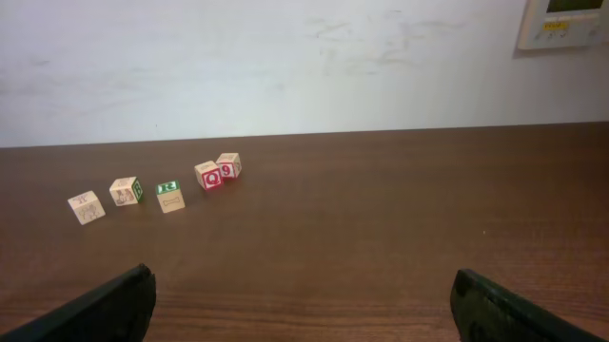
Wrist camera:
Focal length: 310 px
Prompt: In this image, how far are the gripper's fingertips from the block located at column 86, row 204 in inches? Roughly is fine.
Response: 17

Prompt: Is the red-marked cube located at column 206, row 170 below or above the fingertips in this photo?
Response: Above

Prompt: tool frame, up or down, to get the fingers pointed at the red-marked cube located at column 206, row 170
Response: down

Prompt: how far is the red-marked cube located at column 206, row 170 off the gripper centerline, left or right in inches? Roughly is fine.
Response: 6 to the left

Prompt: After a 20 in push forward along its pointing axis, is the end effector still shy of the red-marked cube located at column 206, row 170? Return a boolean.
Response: False

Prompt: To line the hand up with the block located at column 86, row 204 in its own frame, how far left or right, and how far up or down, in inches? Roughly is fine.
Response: 11 to the left and 5 down

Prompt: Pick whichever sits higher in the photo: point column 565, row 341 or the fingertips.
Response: The fingertips

